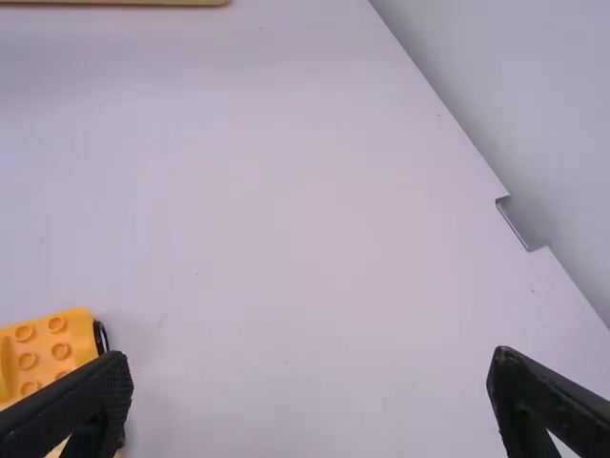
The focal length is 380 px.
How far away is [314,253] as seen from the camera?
312 millimetres

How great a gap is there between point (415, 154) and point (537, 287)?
0.180 meters

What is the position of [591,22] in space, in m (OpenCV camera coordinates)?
(0.254, -0.188, 0.331)

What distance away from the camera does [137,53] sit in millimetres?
367

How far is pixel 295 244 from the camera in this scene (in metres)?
0.310

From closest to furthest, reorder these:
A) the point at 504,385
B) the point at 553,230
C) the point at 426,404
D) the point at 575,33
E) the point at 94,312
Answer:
the point at 504,385
the point at 94,312
the point at 426,404
the point at 575,33
the point at 553,230

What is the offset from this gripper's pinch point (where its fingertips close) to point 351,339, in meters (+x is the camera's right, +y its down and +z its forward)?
(0.033, 0.045, 0.189)

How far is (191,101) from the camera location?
355mm

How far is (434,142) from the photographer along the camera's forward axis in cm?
42.4

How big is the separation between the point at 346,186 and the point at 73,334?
246 millimetres

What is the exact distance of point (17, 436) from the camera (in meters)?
0.060

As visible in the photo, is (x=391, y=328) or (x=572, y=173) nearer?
(x=391, y=328)

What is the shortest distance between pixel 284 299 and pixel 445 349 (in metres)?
0.137

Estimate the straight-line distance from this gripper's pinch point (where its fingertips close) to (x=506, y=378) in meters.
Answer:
0.047

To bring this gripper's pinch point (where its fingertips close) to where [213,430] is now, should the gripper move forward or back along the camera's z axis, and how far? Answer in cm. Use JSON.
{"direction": "forward", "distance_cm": 13.6}

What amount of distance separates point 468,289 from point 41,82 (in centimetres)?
41.8

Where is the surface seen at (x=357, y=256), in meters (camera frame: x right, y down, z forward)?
(0.044, 0.019, 0.322)

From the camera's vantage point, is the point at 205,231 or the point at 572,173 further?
the point at 572,173

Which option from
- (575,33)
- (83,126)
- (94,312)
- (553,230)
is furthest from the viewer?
(553,230)

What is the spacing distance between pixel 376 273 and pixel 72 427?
267 mm

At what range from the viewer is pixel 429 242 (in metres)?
0.350

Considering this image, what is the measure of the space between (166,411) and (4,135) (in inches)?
9.71

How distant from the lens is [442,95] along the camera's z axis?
0.491 metres

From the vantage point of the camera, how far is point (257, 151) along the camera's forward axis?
0.348 metres

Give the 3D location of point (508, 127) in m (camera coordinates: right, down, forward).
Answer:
(0.231, -0.121, 0.423)

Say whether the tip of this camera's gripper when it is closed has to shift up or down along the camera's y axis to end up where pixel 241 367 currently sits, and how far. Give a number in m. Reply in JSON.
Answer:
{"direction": "down", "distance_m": 0.056}

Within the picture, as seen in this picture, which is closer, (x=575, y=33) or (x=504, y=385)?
(x=504, y=385)
